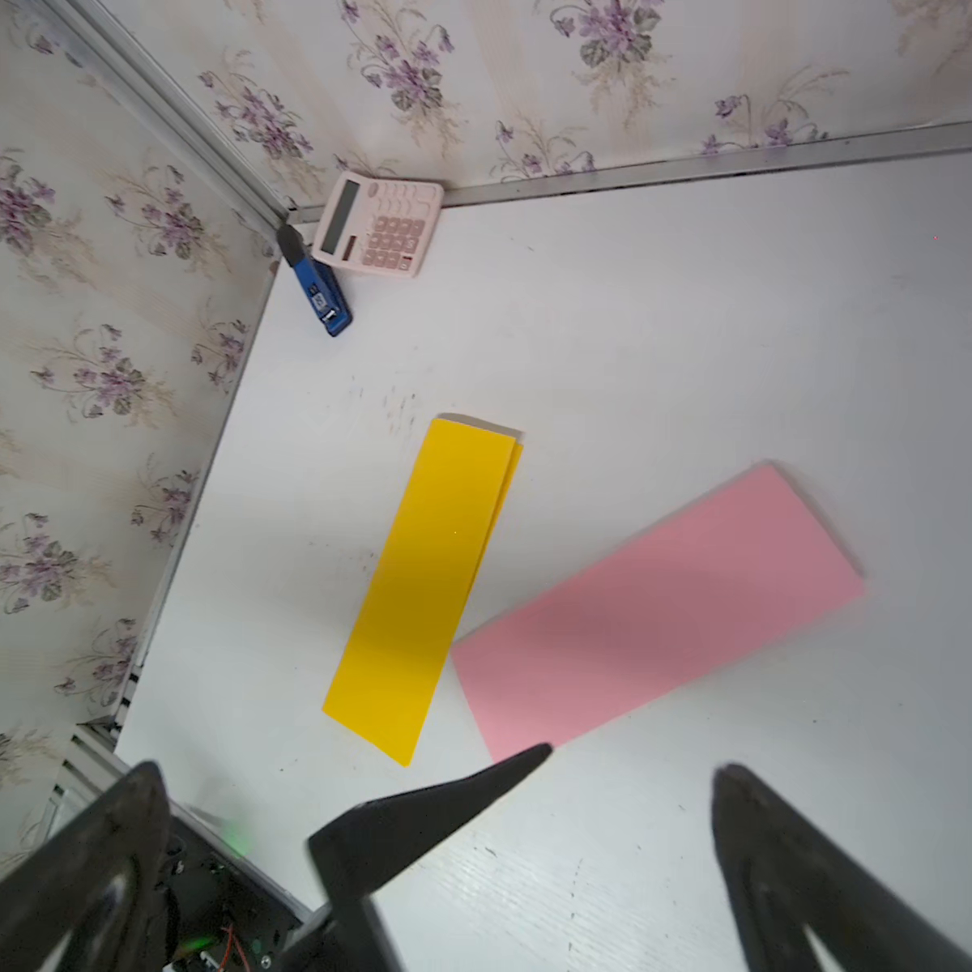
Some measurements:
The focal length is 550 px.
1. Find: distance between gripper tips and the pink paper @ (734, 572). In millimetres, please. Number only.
391
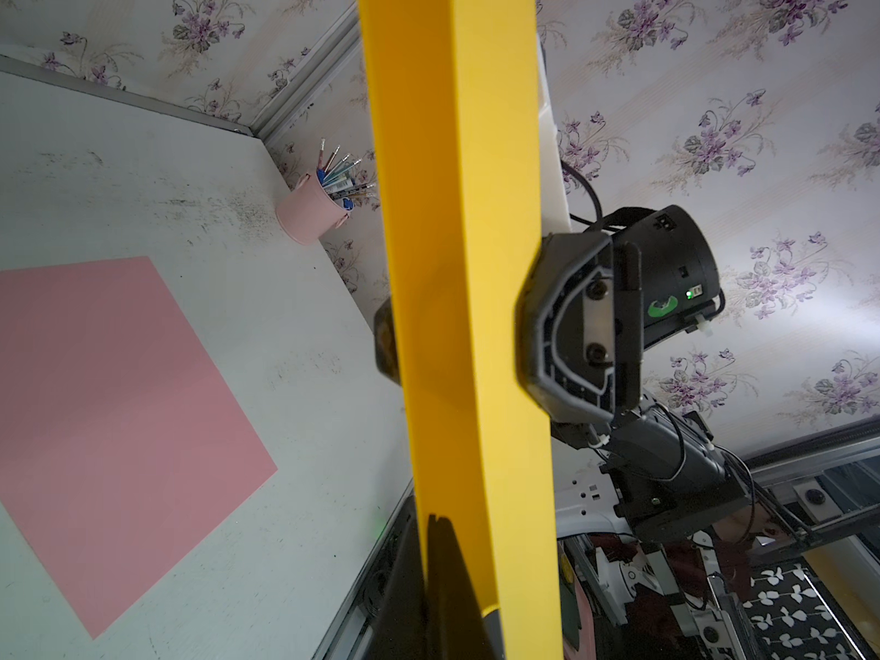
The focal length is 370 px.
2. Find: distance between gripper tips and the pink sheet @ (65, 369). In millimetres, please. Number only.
421
